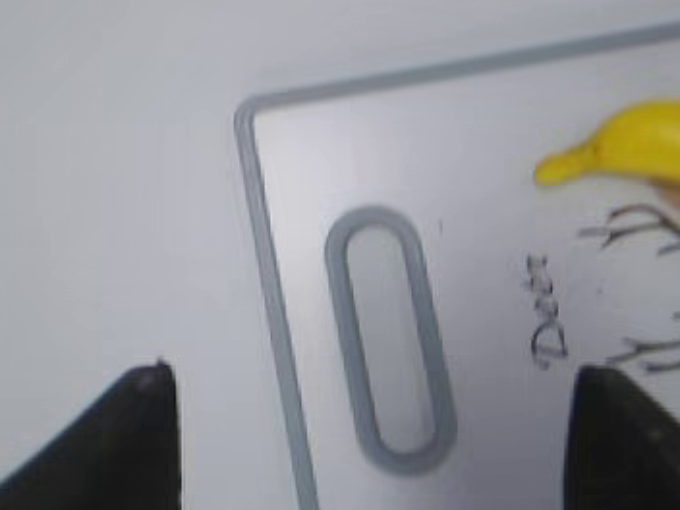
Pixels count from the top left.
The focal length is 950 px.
(1) Give me the depth of pixel (x=151, y=14). (Unit: centimeters)
Solution: 40.0
(2) Give me the depth of pixel (x=194, y=491). (Unit: centimeters)
Solution: 39.2
(3) Give me the depth of pixel (x=640, y=41). (Unit: centimeters)
Solution: 39.0
(4) Give me the depth of pixel (x=246, y=226). (Unit: centimeters)
Solution: 39.5
(5) Give me the depth of pixel (x=304, y=437). (Unit: centimeters)
Solution: 38.8
(6) Give me the depth of pixel (x=329, y=111). (Unit: centimeters)
Solution: 39.1
